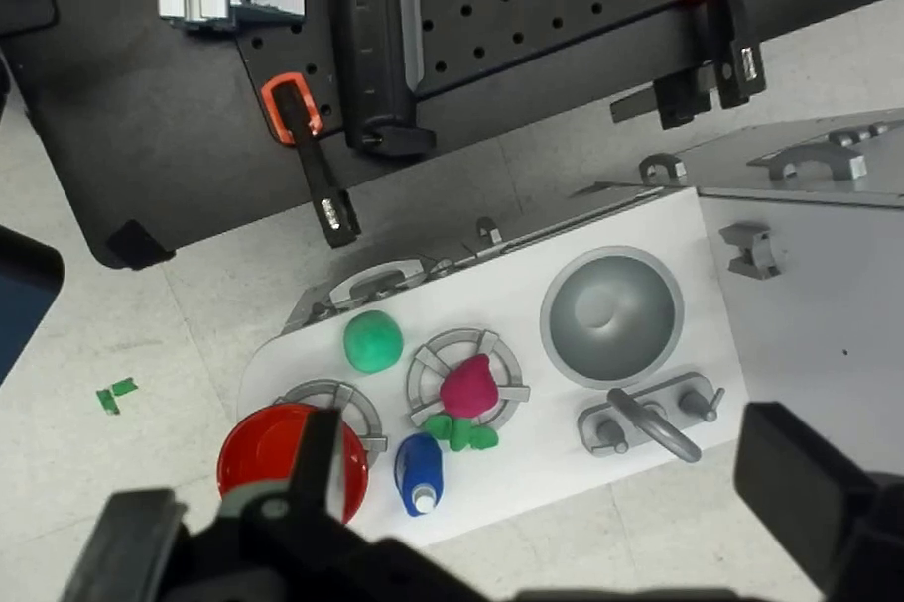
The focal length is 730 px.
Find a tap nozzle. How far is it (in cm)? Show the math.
Location: (657, 425)
Opposite edges: (609, 392), (699, 459)
Apparent size = √((699 − 609)² + (459 − 392)²) = 112 px
Physical size ≈ 12.2 cm
Depth = focal length × physical size / apparent size = 730 × 12.2 / 112 = 79.5 cm
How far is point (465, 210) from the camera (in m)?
1.277
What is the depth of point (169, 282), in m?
1.253
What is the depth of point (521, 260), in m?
0.832
